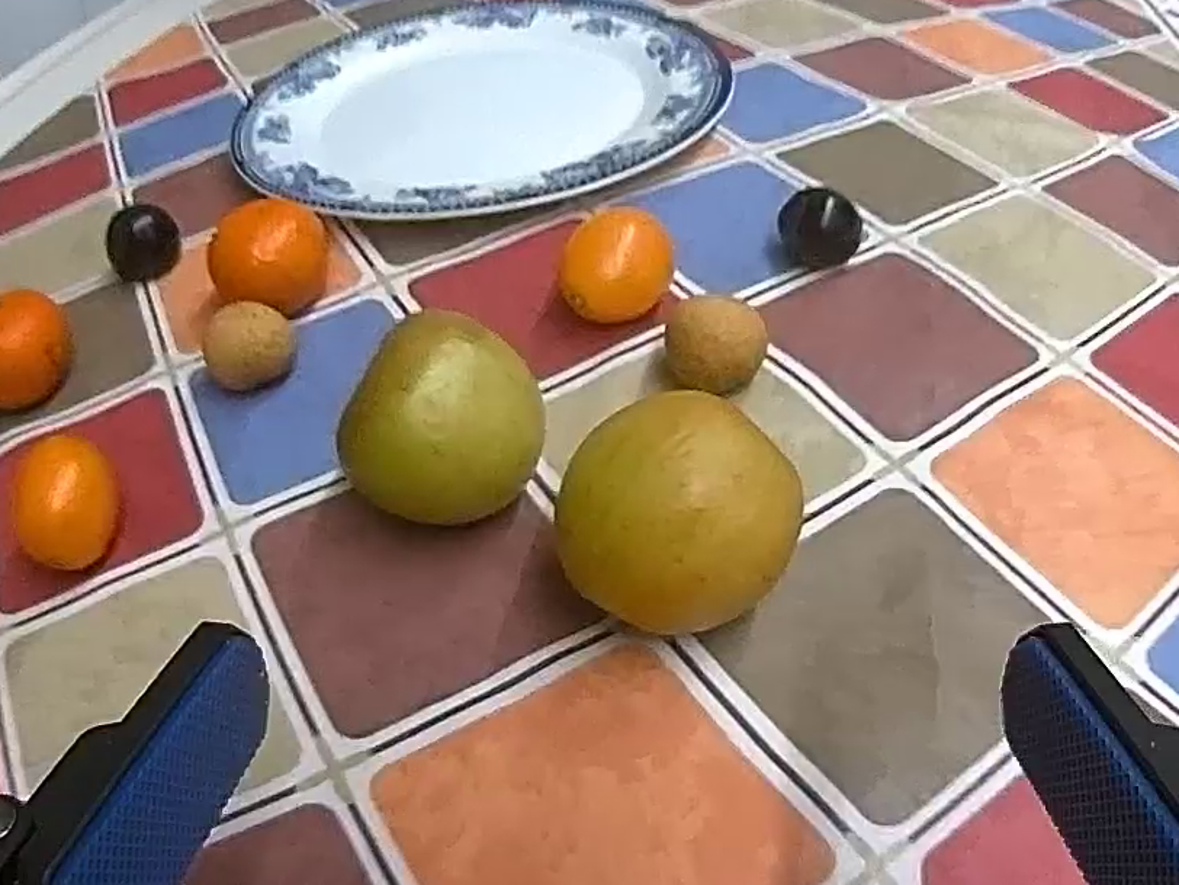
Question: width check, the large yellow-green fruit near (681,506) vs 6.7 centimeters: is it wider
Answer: no

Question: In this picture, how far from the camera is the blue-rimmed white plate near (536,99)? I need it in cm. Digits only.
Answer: 38.1

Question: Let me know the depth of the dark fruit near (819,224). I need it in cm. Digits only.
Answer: 27.0

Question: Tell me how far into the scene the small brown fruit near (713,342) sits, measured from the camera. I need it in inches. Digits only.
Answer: 9.1

